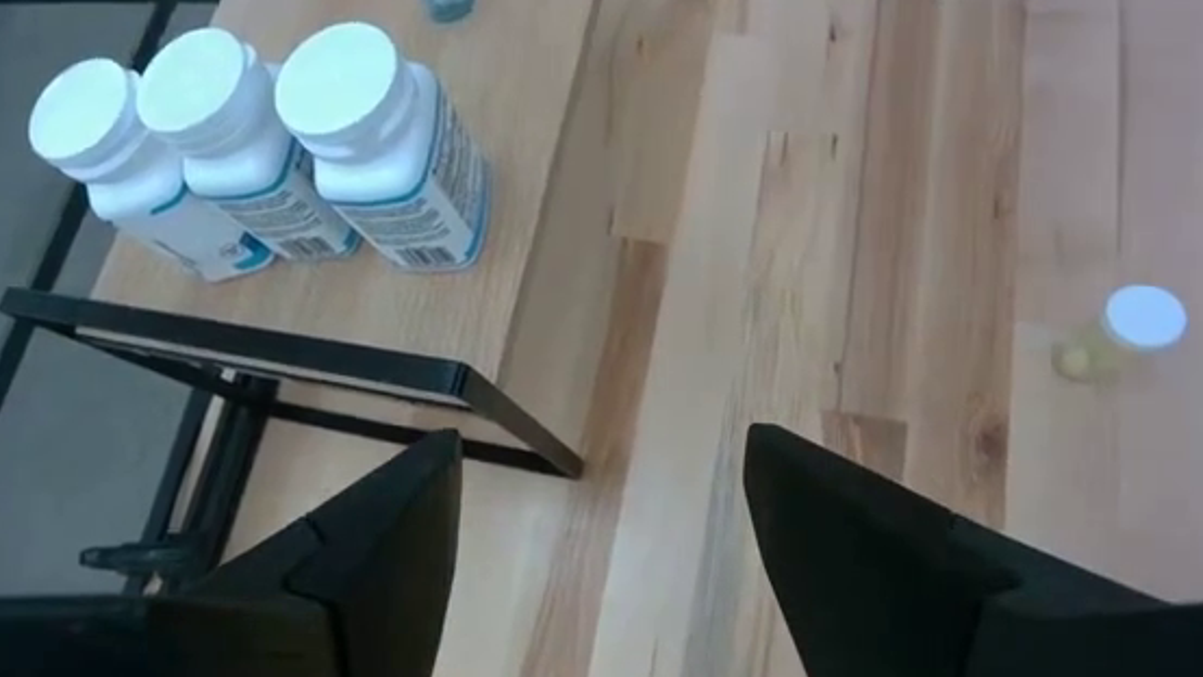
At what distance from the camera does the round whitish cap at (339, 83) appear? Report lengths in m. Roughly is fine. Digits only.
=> 0.20
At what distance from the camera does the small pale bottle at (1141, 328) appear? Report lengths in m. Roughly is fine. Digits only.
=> 0.28
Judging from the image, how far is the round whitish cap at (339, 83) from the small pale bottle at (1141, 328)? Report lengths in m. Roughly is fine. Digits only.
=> 0.31
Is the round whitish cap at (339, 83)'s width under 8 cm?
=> Yes
